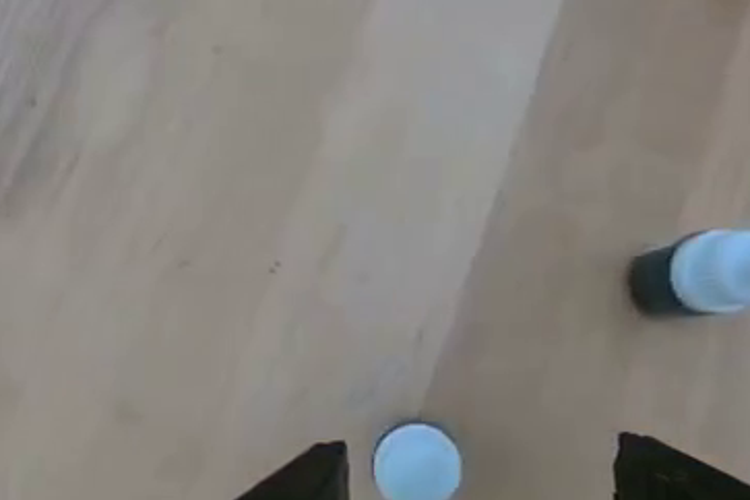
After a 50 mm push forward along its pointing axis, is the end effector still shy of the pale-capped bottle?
No
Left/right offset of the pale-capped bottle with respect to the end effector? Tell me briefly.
10 mm to the left, more or less.
